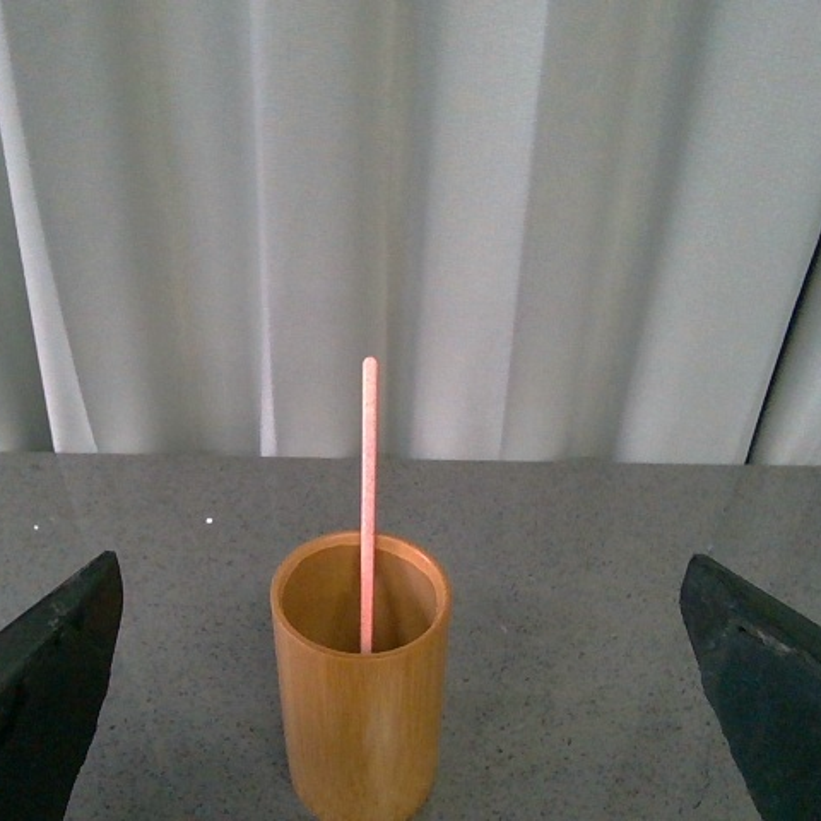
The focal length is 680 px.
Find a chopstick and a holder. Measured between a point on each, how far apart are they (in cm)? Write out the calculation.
Chopstick: at (368, 496), depth: about 34.0 cm
Holder: at (356, 702), depth: about 29.3 cm
Offset across the image: about 8.4 cm
Depth offset = 34.0 - 29.3 = 4.7 cm
Total distance = sqrt(offset across the image^2 + depth offset^2) = sqrt(8.4^2 + 4.7^2) = 9.6 cm
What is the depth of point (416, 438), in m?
0.655
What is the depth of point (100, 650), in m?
0.092
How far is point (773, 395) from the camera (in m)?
0.617
